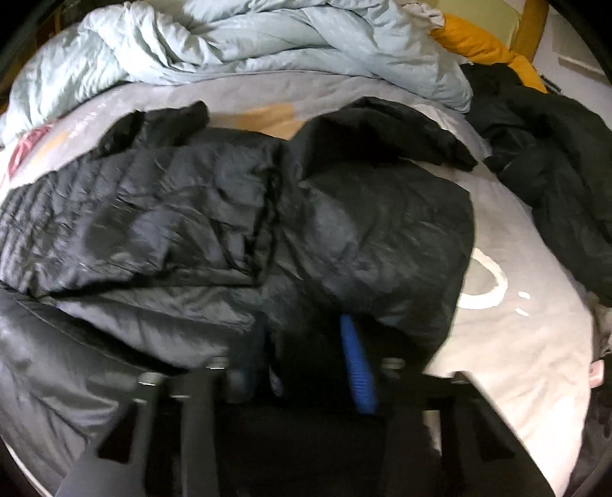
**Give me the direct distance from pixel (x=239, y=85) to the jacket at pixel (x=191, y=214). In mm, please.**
350

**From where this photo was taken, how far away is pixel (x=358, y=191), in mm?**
126

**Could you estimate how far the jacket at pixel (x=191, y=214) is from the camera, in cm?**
11.8

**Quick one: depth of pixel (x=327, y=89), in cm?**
33.4

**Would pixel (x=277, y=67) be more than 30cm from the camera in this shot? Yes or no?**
yes

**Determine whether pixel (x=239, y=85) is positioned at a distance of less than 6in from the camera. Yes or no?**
no

